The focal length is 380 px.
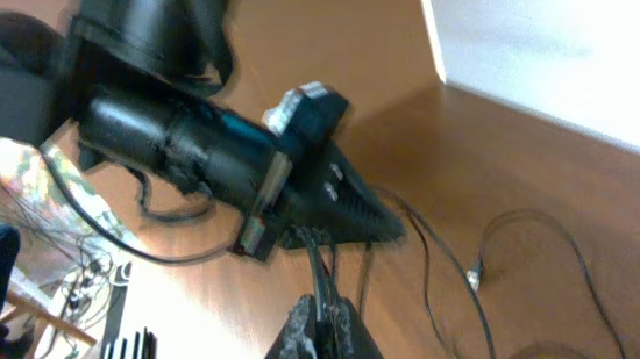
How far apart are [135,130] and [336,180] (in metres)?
0.122

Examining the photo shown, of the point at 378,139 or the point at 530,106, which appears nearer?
the point at 530,106

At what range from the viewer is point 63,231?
7.235 ft

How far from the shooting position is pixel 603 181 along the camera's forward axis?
19.38 inches

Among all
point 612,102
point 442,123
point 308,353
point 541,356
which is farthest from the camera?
point 442,123

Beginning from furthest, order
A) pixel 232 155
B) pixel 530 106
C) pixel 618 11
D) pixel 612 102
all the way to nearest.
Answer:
1. pixel 530 106
2. pixel 612 102
3. pixel 618 11
4. pixel 232 155

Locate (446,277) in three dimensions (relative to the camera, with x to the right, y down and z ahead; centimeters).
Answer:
(15.7, 12.1, 46.2)

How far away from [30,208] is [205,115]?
243.1 centimetres

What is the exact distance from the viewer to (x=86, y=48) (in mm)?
194

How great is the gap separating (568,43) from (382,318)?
0.481 meters

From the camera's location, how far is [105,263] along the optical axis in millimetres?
2339

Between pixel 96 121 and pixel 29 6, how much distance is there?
1.976 feet

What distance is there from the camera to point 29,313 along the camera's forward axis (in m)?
1.741

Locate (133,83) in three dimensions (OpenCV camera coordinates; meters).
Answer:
(-0.103, -0.054, 0.211)

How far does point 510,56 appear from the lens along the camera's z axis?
66.6 centimetres

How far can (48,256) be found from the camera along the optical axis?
2230 millimetres

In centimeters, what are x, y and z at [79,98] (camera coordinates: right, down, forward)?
(-12.8, -4.4, 20.3)

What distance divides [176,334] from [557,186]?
58.0cm

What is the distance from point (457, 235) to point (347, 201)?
0.315 metres

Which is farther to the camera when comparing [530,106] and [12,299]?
[12,299]

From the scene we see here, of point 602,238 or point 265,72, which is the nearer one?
point 602,238

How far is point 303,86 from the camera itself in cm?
82.0

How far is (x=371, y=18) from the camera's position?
0.801 meters
